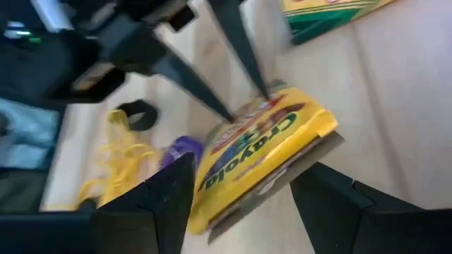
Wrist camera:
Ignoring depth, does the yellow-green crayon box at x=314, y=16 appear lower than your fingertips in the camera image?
No.
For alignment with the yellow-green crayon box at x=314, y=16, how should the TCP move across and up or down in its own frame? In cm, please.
Move 5.4 cm right and 7.2 cm up.
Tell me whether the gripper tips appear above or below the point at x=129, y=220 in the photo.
In the photo, the gripper tips are above the point at x=129, y=220.
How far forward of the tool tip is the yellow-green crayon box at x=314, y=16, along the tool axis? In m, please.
Looks like 0.086 m.
